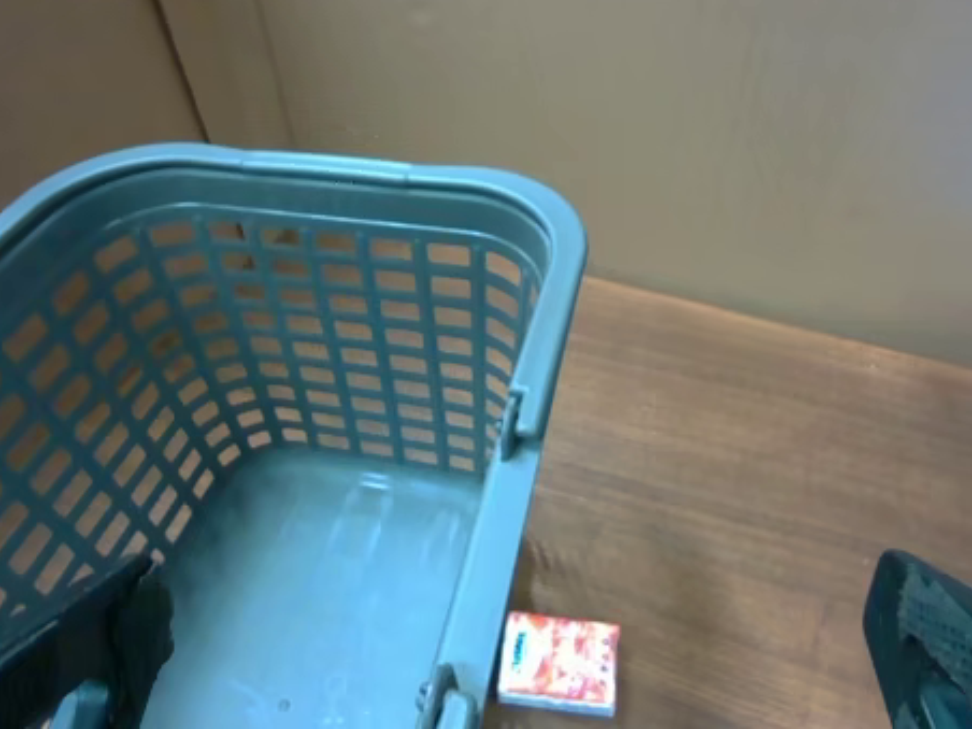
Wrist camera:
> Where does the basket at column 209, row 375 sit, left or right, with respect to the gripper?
Left
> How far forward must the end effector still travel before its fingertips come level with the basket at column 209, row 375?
35.6 centimeters
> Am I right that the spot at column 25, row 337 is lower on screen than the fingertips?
No
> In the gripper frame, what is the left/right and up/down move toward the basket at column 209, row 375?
Left: 21.7 centimeters, then down: 16.2 centimeters
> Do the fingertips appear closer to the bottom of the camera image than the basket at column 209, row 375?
Yes
